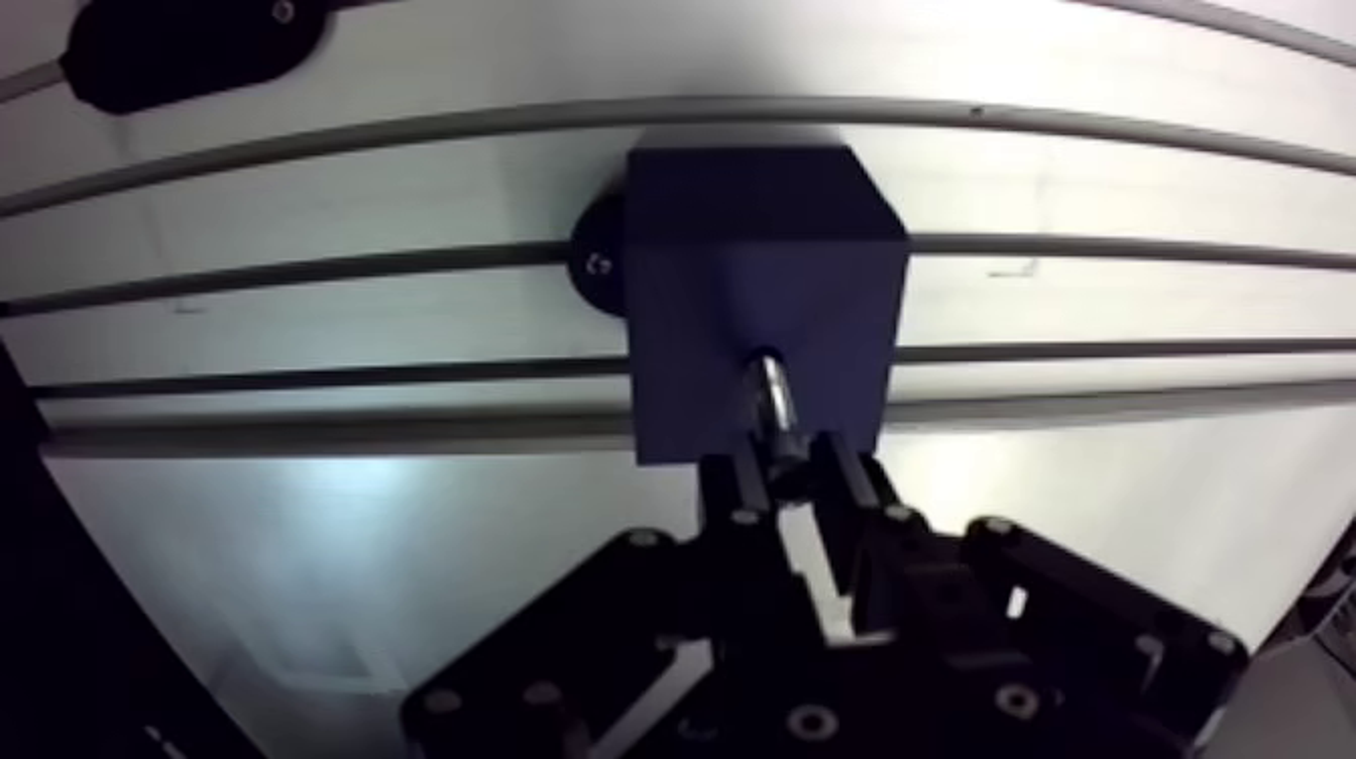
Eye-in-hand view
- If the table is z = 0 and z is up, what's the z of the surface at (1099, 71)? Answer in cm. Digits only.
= 0.0
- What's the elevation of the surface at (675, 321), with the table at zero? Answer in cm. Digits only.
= 6.8
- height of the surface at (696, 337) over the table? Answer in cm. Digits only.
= 6.8
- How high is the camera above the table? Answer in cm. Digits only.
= 24.5
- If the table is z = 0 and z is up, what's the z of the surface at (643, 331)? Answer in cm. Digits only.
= 6.8
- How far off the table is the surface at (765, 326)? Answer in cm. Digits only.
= 6.8
